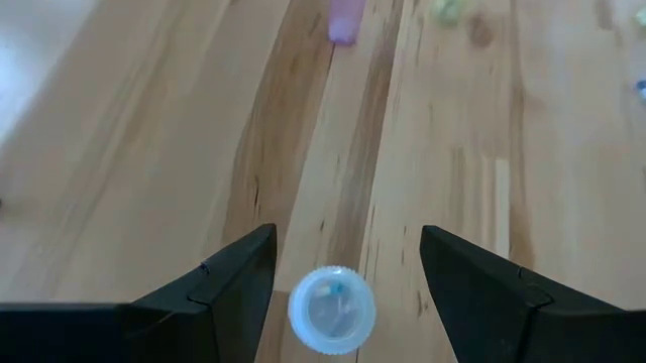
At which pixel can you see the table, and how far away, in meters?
(152, 151), 0.203 meters

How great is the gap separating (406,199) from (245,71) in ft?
0.46

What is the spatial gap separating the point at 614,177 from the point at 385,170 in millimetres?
163

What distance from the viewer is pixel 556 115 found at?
239mm

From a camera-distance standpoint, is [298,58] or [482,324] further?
[298,58]

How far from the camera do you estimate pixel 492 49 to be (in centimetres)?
25.5

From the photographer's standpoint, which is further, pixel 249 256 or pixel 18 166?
pixel 18 166

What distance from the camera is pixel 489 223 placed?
8.11 inches

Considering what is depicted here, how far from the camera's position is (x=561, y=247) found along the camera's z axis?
205 mm

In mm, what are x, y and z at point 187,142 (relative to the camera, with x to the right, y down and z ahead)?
(-88, -27, 206)

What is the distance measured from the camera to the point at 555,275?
198 mm

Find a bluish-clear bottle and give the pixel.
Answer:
[332, 310]

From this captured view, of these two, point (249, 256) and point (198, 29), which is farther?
point (198, 29)

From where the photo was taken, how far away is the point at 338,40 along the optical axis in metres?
0.24

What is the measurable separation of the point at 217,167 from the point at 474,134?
17.5 centimetres

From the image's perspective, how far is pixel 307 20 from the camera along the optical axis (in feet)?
0.81

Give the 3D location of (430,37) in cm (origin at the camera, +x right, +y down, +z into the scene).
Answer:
(8.2, -11.5, 25.3)

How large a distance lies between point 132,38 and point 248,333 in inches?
9.34

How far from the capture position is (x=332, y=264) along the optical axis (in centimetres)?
18.9
